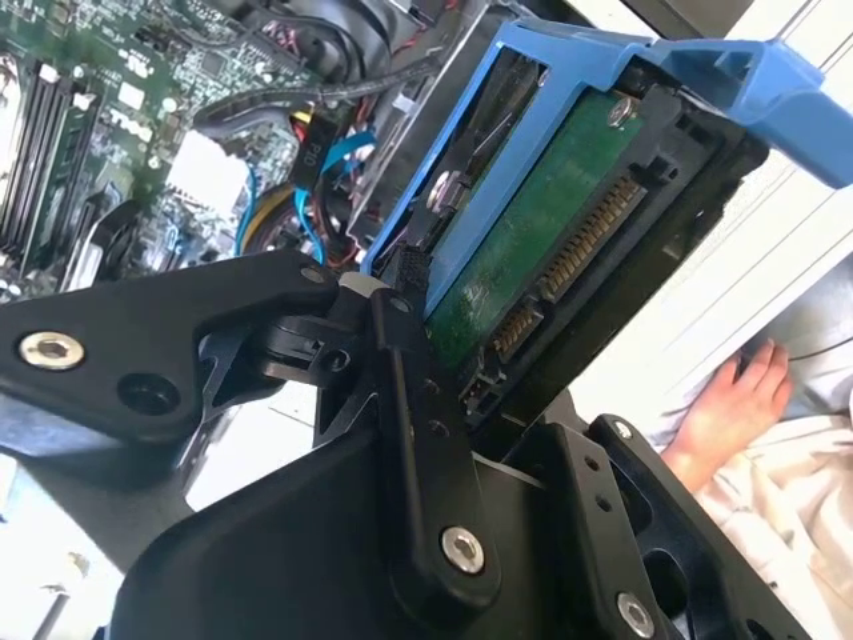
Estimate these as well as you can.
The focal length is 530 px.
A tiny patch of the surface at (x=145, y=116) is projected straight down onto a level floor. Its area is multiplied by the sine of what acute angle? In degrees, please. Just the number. 87
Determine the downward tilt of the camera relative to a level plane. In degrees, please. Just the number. 57
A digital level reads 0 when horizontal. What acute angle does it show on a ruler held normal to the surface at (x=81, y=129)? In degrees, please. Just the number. 24
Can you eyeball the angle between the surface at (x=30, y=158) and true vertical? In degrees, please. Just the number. 65
